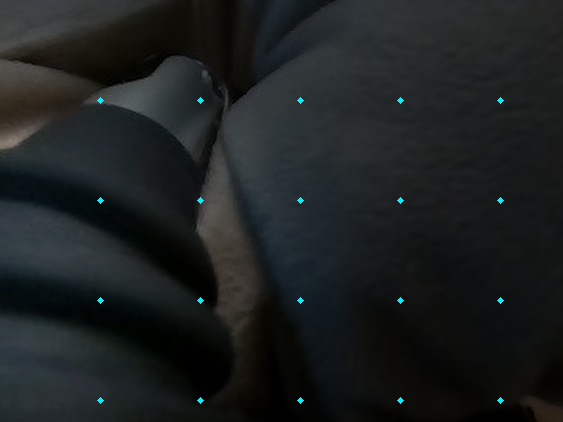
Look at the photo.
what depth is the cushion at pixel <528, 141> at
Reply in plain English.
The depth is 5.7 centimeters.

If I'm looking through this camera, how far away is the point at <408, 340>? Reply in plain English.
6.5 centimeters from the camera.

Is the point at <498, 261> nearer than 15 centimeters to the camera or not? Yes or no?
Yes.

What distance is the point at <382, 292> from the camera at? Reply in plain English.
Somewhere near 6.3 centimeters.

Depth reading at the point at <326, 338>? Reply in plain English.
That's 6.6 centimeters.

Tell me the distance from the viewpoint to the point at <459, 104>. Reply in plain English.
Roughly 5.9 centimeters.

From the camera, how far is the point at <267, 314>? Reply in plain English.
7.0 centimeters.

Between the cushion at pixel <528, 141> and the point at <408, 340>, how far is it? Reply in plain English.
About 2.9 centimeters.

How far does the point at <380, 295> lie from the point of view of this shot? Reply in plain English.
That's 6.3 centimeters.

